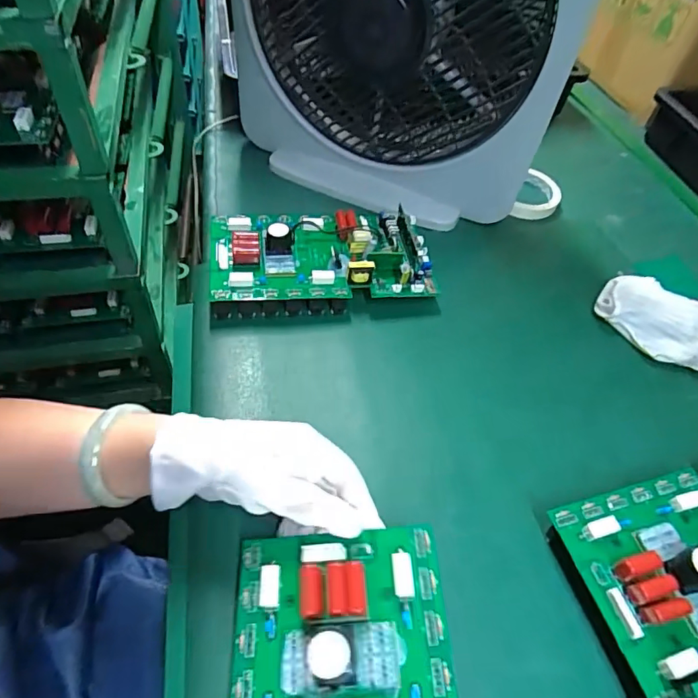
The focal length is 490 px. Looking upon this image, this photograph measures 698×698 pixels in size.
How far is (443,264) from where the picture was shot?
561 mm

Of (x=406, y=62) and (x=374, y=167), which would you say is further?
(x=374, y=167)

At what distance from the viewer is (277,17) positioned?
515 mm

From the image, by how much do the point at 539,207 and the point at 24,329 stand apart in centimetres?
64.5

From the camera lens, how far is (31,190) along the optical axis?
0.400 metres

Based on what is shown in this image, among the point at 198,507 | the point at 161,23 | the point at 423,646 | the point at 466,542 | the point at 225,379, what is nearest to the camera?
the point at 423,646

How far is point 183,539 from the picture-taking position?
0.351 meters

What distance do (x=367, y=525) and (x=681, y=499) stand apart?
243 mm

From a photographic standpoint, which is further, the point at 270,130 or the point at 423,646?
the point at 270,130

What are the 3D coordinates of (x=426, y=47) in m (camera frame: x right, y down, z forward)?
(0.075, -0.295, 0.459)

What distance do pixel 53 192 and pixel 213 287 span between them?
15.3 cm

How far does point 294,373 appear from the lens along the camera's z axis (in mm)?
452

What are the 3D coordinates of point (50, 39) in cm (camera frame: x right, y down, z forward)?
(-19.8, -20.6, 30.8)

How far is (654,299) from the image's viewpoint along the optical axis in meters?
0.527

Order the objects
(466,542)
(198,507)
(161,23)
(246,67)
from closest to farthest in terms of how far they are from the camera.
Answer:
(198,507) → (466,542) → (246,67) → (161,23)

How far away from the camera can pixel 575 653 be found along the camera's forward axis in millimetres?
353

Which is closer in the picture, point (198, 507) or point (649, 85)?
point (198, 507)

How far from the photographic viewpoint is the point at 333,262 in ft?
1.640

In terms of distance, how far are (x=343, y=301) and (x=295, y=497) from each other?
23.3 centimetres

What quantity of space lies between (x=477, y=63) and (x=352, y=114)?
0.154 m

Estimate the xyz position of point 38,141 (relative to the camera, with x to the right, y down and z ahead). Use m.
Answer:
(-0.256, -0.171, 0.388)

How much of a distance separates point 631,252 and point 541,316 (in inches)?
6.80

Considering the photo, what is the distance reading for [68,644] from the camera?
36.8cm
